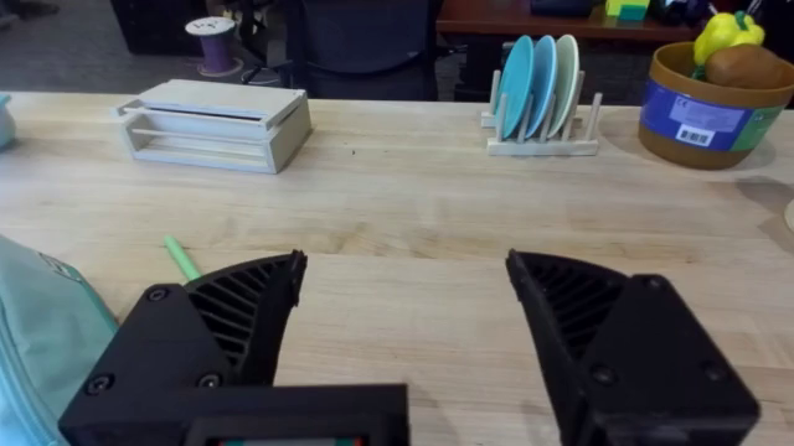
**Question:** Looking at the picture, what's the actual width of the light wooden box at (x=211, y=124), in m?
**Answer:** ~0.101 m.

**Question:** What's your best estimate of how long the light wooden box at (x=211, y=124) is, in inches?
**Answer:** ~8.3 in.

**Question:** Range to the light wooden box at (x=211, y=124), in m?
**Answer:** ~0.510 m.

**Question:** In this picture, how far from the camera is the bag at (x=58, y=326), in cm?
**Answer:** ~27.0 cm.

